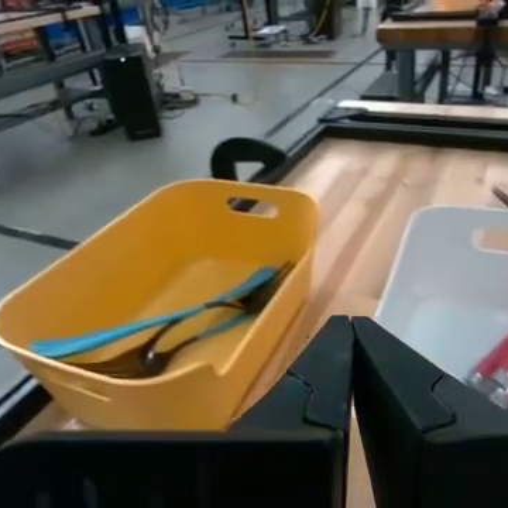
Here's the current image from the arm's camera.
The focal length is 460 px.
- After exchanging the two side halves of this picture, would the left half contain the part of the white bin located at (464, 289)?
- yes
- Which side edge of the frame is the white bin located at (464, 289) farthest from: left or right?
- left
